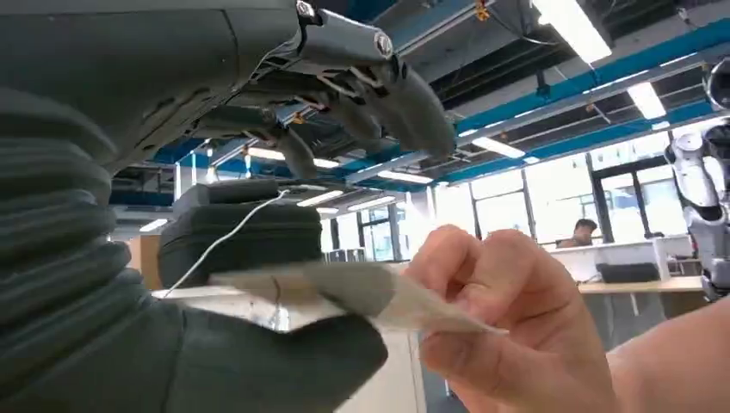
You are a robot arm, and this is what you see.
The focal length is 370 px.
<question>distance from camera to the surface at 176,259, in centimetres?</question>
<answer>57.1 centimetres</answer>
